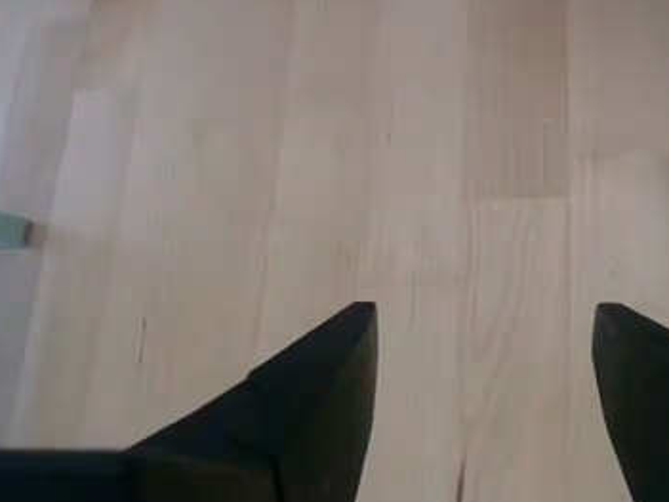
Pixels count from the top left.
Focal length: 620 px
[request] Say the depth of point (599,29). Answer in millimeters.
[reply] around 257 mm
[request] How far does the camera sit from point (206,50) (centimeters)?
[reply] around 34.7 cm
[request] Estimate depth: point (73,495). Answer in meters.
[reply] around 0.039 m
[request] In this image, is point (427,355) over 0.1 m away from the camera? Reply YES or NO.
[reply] YES
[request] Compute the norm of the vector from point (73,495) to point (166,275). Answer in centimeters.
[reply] around 29.7 cm
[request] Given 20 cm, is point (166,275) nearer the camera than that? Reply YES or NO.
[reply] NO
